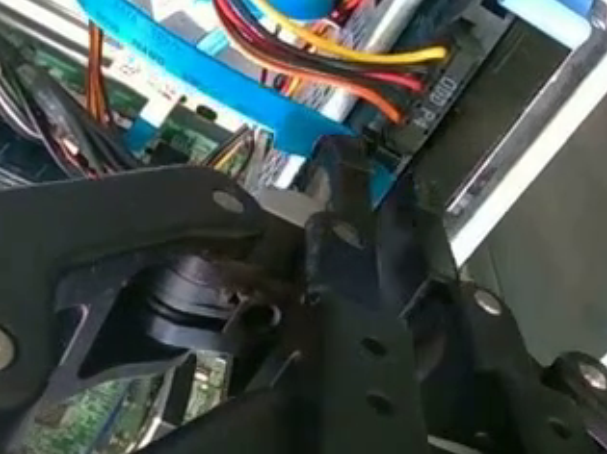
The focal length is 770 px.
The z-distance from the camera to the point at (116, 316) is 104 millimeters.
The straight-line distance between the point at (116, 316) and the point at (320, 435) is 42 millimeters.
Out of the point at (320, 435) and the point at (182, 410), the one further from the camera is the point at (182, 410).
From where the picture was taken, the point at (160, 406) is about 312 millimeters away.
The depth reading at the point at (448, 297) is 123 millimeters.
